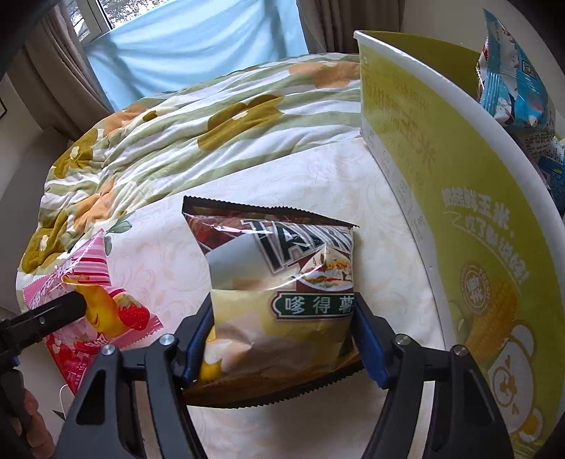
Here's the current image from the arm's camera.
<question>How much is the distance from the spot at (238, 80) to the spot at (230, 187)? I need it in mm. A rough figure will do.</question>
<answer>approximately 735 millimeters</answer>
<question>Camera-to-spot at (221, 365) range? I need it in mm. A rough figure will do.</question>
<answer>approximately 71 millimeters</answer>
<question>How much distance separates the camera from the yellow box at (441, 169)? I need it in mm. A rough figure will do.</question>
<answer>approximately 85 millimeters</answer>
